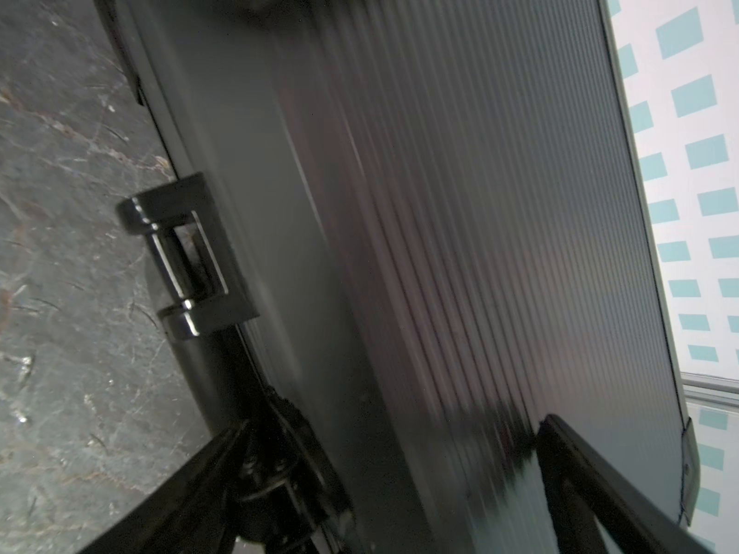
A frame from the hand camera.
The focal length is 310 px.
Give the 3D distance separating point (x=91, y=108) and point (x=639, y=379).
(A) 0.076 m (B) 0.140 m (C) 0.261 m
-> (C) 0.261 m
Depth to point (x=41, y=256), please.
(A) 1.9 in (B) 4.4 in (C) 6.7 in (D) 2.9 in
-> (B) 4.4 in
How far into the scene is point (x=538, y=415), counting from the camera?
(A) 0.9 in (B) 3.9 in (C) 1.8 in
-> (B) 3.9 in
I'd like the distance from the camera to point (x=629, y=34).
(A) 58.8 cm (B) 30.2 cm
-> (B) 30.2 cm
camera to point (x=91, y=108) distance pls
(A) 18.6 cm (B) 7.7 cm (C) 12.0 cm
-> (C) 12.0 cm
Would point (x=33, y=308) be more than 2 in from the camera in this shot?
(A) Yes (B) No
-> (A) Yes
